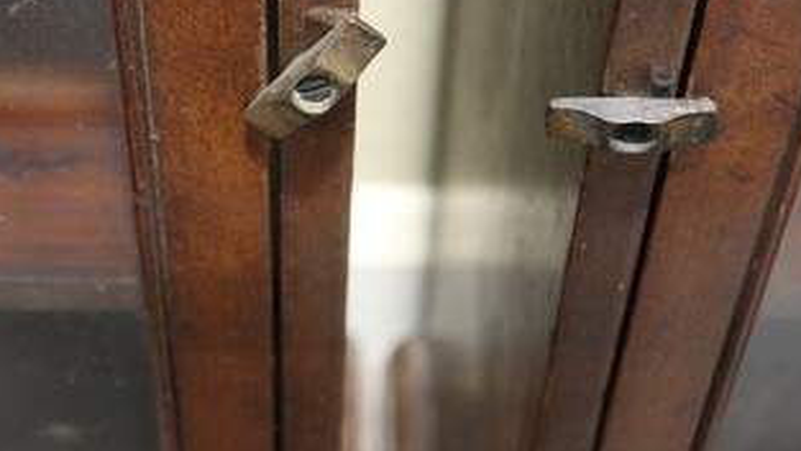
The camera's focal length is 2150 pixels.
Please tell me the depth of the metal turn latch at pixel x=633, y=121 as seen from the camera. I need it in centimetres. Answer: About 54.8 centimetres.
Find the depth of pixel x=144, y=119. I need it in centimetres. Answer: Its depth is about 57.0 centimetres.
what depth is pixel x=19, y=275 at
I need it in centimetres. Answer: 63.7 centimetres or so.
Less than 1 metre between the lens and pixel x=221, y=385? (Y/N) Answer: Y
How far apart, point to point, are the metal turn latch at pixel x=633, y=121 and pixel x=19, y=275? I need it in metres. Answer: About 0.194 metres apart.
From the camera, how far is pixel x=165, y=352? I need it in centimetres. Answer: Approximately 65.2 centimetres.
